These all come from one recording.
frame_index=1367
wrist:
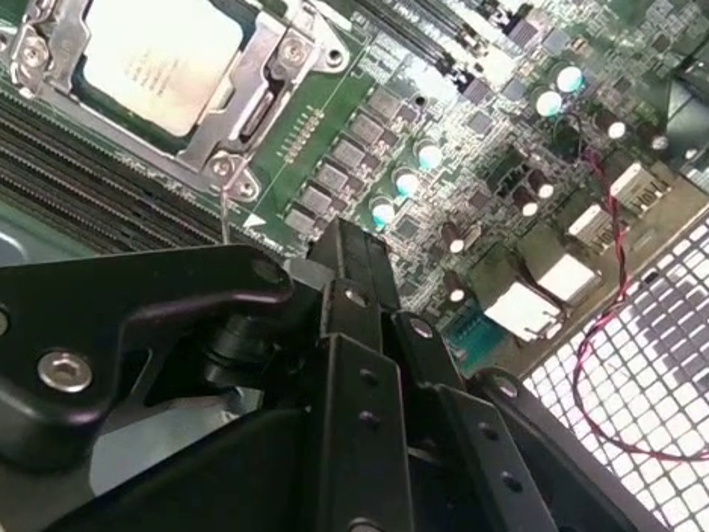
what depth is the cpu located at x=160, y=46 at Approximately 187 millimetres
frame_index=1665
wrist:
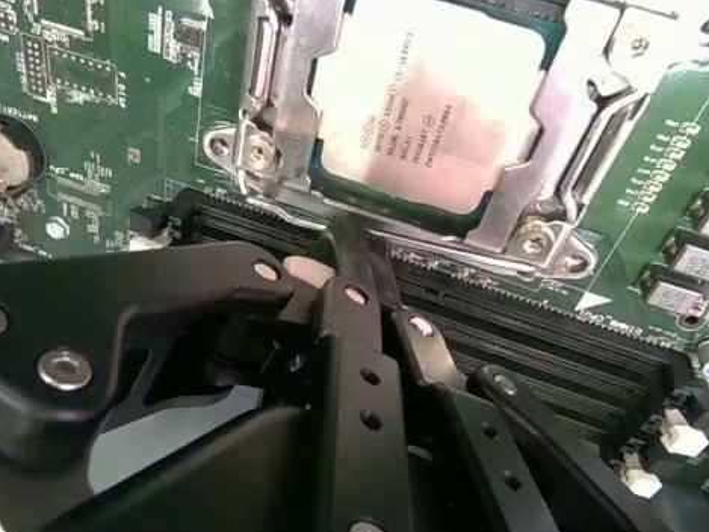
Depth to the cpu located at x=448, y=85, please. Approximately 128 millimetres
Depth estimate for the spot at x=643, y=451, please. Approximately 164 millimetres
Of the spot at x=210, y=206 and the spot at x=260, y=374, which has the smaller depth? The spot at x=260, y=374
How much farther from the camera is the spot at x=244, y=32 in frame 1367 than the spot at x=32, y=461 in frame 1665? 123 millimetres
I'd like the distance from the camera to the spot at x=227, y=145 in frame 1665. Approximately 158 millimetres
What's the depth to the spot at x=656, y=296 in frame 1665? Approximately 145 millimetres
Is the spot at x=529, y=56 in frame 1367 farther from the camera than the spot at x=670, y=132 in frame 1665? Yes
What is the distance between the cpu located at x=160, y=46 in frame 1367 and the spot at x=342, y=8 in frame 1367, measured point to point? Approximately 59 millimetres
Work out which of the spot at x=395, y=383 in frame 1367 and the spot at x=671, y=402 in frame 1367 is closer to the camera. The spot at x=395, y=383 in frame 1367
